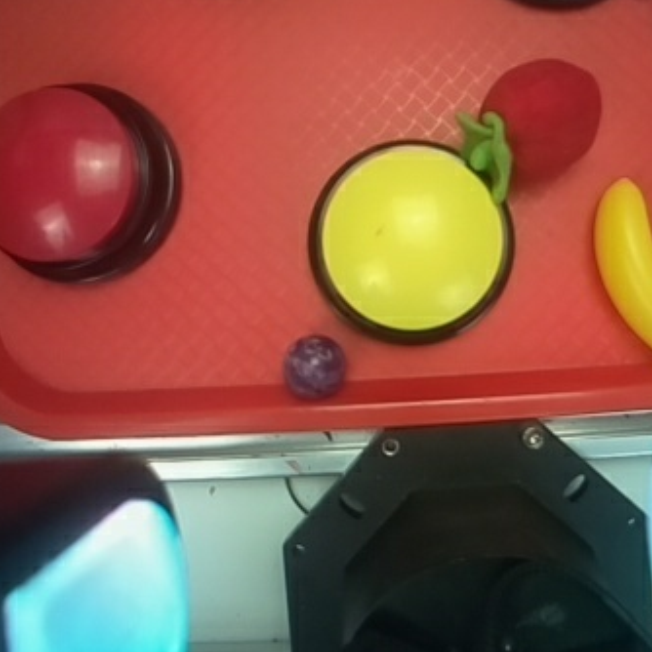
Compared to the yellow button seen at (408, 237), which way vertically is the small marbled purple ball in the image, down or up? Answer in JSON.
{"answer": "down"}
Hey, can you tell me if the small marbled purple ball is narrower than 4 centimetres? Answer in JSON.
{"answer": true}
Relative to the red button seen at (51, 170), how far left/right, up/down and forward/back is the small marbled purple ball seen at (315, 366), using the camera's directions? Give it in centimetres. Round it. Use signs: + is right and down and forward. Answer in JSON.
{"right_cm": 10, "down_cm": 8, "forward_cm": 2}
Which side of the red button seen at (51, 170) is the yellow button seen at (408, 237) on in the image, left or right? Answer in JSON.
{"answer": "right"}
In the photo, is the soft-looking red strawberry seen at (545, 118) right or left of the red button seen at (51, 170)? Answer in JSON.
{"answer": "right"}
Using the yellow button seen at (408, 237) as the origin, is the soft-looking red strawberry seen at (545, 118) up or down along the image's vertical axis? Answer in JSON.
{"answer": "up"}
